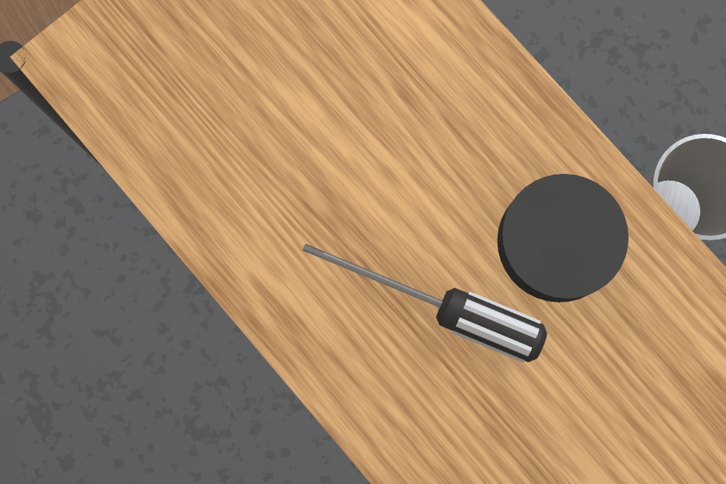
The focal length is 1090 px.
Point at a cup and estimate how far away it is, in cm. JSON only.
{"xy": [695, 183], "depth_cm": 84.0}
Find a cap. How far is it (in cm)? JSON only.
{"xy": [563, 238], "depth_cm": 52.1}
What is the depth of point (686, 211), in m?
0.85
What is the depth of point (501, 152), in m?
0.55
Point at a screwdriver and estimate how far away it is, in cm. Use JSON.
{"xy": [469, 315], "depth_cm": 51.6}
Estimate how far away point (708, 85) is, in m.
0.87
